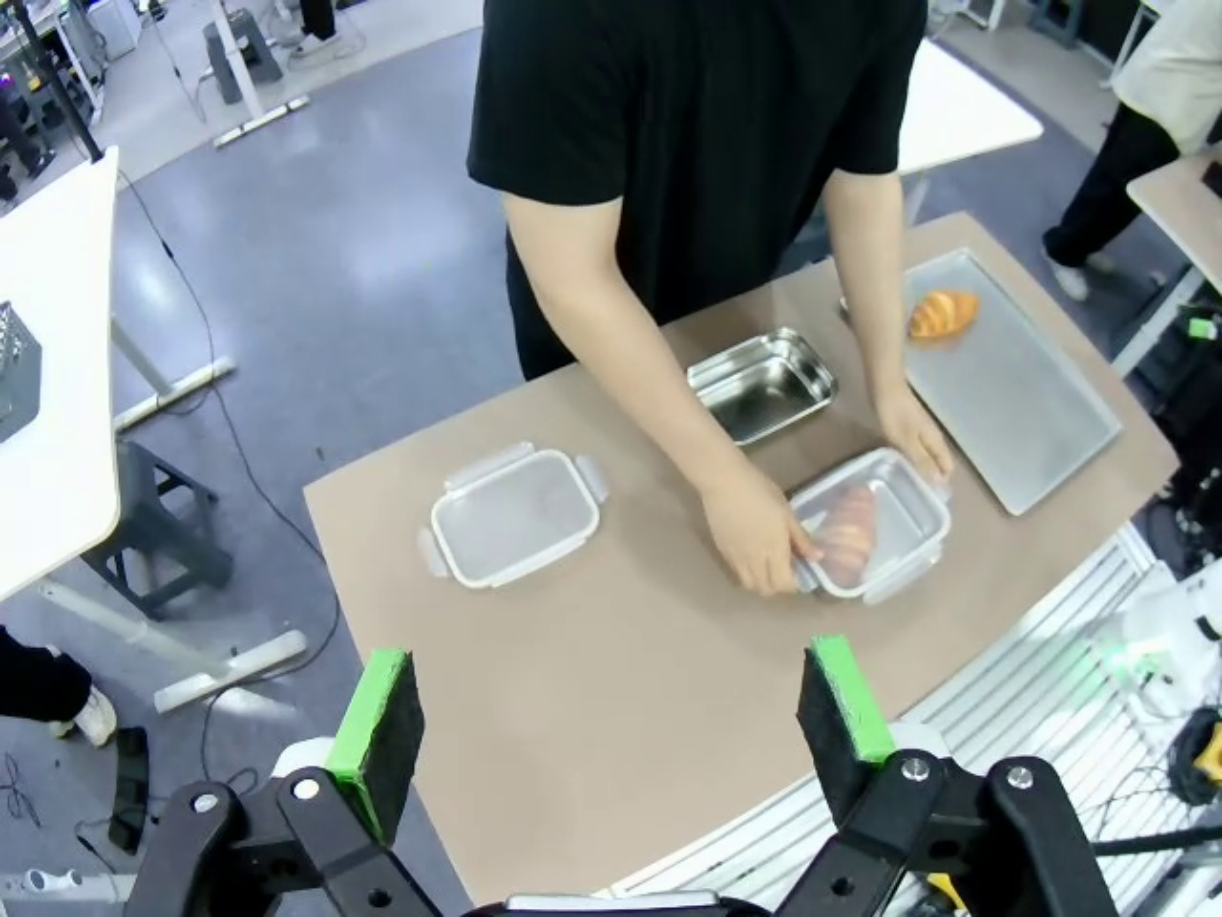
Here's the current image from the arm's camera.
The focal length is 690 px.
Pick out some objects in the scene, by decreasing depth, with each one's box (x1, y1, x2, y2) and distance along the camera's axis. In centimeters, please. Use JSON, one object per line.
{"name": "dark gray stool", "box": [202, 8, 283, 105], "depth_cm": 285.1}
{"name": "dark gray stool", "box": [82, 443, 233, 619], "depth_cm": 138.6}
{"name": "white table", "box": [899, 40, 1043, 224], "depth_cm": 126.7}
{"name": "croissant", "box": [909, 290, 980, 338], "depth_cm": 92.6}
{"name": "gray rectangular tray", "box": [687, 329, 838, 445], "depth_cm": 91.9}
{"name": "gray rectangular tray", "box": [905, 250, 1123, 516], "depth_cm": 89.7}
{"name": "white table", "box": [0, 149, 306, 713], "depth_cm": 84.5}
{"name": "clear container lid", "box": [420, 443, 605, 588], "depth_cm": 82.7}
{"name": "clear container lid", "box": [790, 449, 951, 600], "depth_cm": 80.4}
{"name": "croissant", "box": [813, 485, 876, 588], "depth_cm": 76.8}

